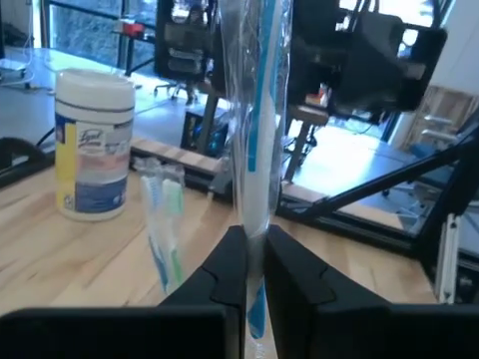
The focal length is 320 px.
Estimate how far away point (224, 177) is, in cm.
69.4
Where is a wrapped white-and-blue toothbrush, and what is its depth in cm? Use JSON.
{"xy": [254, 150], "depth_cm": 10.2}
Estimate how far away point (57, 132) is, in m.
0.453
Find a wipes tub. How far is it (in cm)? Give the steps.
Position in the image: (93, 145)
Edge pixels: (56, 144), (130, 144)
Size in the image = 130 - 56 = 74 px
Physical size ≈ 10.1 cm
Distance = focal length × physical size / size in the image = 320 × 10.1 / 74 = 43.7 cm
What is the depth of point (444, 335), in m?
0.036
